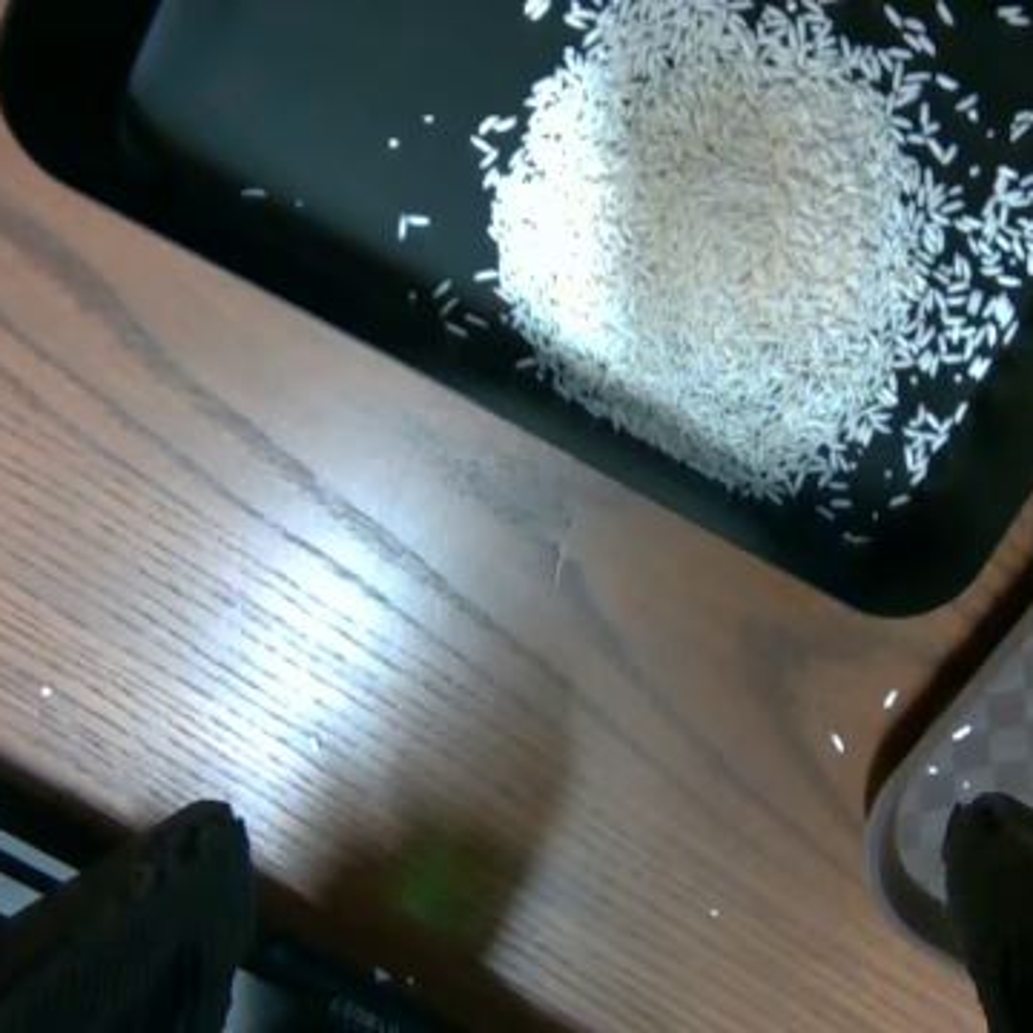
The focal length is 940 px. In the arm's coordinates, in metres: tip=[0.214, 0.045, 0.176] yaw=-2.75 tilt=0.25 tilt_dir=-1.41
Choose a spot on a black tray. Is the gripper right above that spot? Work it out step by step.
Black tray: at (205, 98)
Where the gripper would land: (553, 494)
Error right in the image ≈ -0.094 m
Error up in the image ≈ 0.109 m
Image right, in the arm's axes = (cos(yaw), sin(yaw)) = (cos(-2.75), sin(-2.75)) = (-0.924, -0.382)
Image up, in the arm's axes = (-sin(yaw), cos(yaw)) = (0.382, -0.924)
Move = error right · image right + error up · image up = -0.094 · (-0.924, -0.382) + 0.109 · (0.382, -0.924) = (0.128, -0.065) m
Target = tip + move = (0.214, 0.045) + (0.128, -0.065) = (0.342, -0.020) m
Length of the move = √(0.128² + (-0.065)²) = 0.144 m
Lined up (within 0.02 m)? 0.144 ≥ 0.02, so no
